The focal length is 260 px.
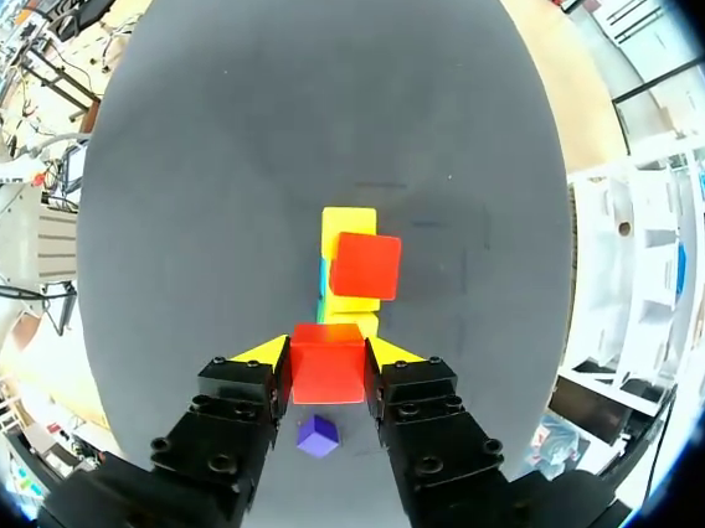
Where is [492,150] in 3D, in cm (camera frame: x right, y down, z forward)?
(16.4, -12.7, 25.2)

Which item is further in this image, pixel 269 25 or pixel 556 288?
pixel 556 288

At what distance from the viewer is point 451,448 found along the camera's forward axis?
52 mm

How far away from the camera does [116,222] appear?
7.85 inches

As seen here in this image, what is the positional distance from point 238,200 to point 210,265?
0.221 feet

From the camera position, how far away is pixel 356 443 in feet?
0.815

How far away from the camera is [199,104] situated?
0.206 m

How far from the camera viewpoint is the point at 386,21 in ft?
0.741

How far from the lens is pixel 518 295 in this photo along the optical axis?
0.265m

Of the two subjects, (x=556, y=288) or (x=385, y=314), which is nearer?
(x=385, y=314)

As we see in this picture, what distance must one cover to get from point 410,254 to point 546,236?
7.82 inches

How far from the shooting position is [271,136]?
8.68 inches

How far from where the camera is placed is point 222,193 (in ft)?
0.713

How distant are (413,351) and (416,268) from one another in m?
0.084

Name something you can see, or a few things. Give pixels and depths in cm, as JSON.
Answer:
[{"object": "red cube", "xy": [327, 371], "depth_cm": 10.0}]

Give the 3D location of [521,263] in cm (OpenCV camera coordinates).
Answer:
(20.0, 0.3, 26.4)

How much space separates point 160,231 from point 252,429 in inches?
9.25
